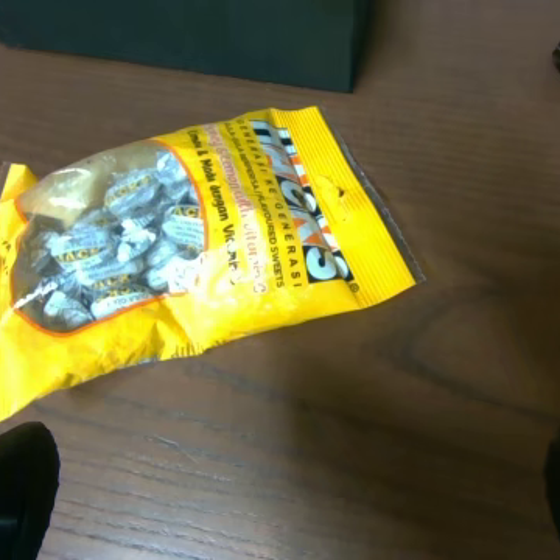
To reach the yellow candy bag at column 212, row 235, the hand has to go left.
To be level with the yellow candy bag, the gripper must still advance 11 cm.
